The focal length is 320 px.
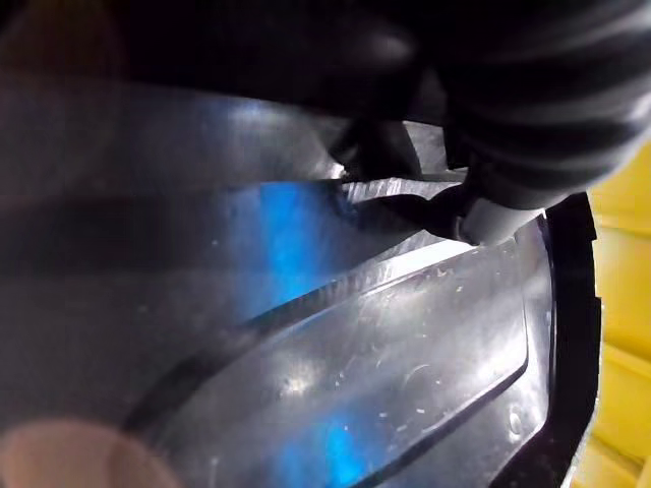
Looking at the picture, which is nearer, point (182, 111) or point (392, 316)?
point (182, 111)

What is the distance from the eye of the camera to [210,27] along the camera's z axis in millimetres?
64

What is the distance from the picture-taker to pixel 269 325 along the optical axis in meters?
0.089

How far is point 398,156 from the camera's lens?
10.2cm

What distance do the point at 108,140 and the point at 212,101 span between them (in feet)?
0.078

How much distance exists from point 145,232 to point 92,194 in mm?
12

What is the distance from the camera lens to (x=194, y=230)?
0.076m

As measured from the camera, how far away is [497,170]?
0.062 metres

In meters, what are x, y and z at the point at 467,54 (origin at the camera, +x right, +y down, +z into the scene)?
(0.021, -0.032, 0.049)

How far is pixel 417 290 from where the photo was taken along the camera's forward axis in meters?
0.113

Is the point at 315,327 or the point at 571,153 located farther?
the point at 315,327

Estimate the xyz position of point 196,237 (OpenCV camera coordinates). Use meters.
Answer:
(-0.033, -0.006, 0.076)

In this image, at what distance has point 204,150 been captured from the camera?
7.5 centimetres

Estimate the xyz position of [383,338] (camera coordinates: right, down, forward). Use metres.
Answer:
(0.017, 0.025, 0.107)

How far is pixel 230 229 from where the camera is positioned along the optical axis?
0.262 feet

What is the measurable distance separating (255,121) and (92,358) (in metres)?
0.065

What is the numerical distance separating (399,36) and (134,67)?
0.188 feet

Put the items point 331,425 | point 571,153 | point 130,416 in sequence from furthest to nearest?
point 331,425, point 130,416, point 571,153

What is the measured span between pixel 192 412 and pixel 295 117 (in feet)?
0.261

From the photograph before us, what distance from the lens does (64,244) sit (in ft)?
0.207

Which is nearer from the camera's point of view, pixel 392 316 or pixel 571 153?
pixel 571 153

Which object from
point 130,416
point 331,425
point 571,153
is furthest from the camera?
point 331,425

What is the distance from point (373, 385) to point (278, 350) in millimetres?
38
